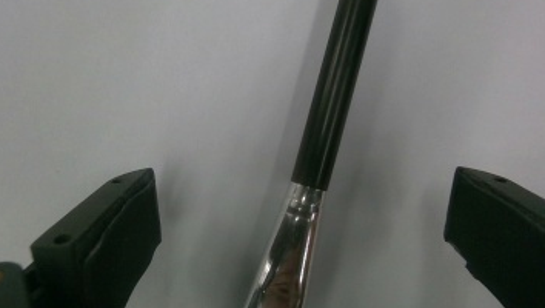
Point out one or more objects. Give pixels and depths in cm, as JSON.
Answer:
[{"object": "thick black brush", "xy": [334, 85], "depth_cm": 10.2}]

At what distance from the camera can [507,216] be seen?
0.230ft

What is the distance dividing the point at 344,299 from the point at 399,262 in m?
0.023

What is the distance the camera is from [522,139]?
12.1 centimetres

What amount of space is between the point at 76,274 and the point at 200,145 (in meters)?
0.060

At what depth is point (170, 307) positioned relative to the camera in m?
0.109

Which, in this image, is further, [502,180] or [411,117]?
[411,117]

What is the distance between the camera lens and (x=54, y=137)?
105 millimetres

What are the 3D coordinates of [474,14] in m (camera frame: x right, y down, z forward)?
(0.072, -0.049, 0.120)

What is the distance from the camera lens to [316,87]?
10.6 cm

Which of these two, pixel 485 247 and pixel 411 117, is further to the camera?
pixel 411 117

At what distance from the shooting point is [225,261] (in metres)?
0.110

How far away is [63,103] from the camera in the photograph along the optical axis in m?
0.106

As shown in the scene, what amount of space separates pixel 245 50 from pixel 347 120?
0.042 m

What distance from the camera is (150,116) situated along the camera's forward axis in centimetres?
10.8

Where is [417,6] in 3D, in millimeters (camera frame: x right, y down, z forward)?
(51, -51, 118)

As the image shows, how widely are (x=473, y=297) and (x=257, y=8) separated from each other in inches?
4.98
